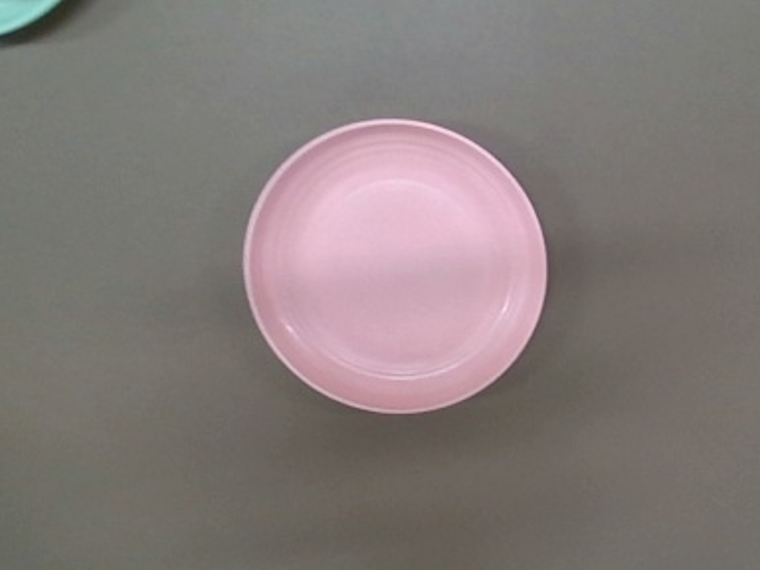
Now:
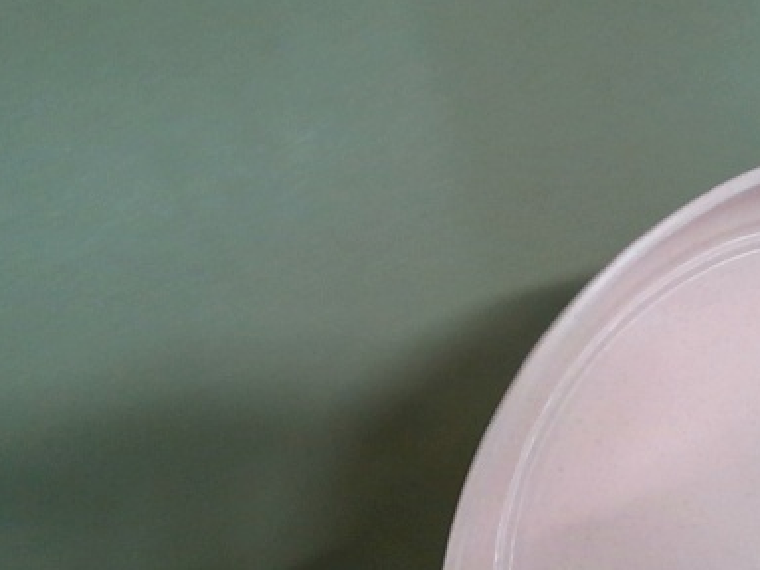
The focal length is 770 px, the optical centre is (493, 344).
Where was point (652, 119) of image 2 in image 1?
[638, 0]
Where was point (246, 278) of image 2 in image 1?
[403, 63]
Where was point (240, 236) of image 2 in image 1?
[402, 42]
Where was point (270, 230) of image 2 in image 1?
[416, 41]
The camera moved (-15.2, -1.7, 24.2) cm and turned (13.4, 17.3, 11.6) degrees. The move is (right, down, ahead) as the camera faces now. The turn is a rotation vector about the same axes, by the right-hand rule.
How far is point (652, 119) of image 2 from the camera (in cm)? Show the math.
Match in image 1: (638, 0)
Lens distortion: small
Corrected for the turn = (638, 0) rotated by (-13.4, -17.3, -11.6) degrees = (352, 201)
Shift in x = 352 - 652 = -300 px
Pixels from centre = 352 - 493 = -141 px
Depth = (focal length · move right - pixels from centre · move ahead) / shift = (770 · (-15.2) - (-141) · 24.2) / (-300) = (-11704 - (-3412.2)) / (-300) = -8291.8 / (-300) = 27.6 cm
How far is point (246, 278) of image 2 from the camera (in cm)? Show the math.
Match in image 1: (403, 63)
Lens distortion: small
Corrected for the turn = (403, 63) rotated by (-13.4, -17.3, -11.6) degrees = (123, 286)
Shift in x = 123 - 246 = -123 px
Pixels from centre = 123 - 493 = -370 px
Depth = (focal length · move right - pixels from centre · move ahead) / shift = (770 · (-15.2) - (-370) · 24.2) / (-123) = (-11704 - (-8954)) / (-123) = -2750 / (-123) = 22.4 cm
